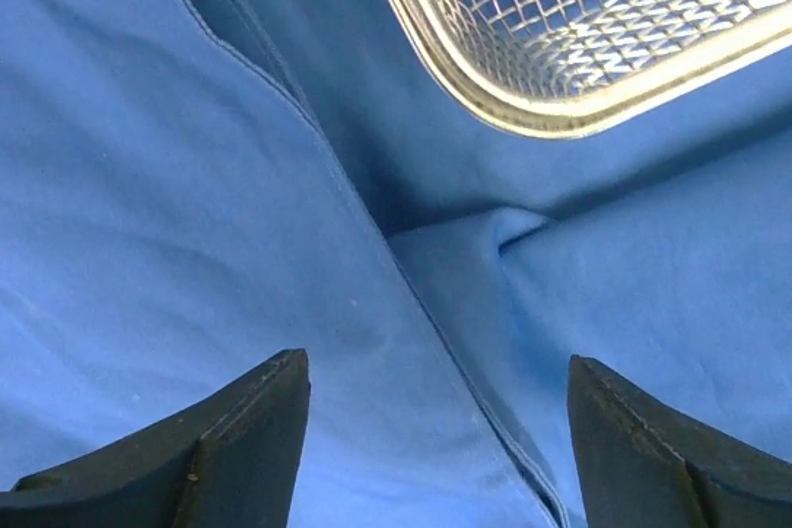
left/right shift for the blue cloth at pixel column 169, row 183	left 7.8 cm
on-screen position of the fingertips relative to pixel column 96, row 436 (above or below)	above
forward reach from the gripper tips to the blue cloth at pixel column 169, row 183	6.0 cm
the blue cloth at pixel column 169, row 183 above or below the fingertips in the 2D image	above
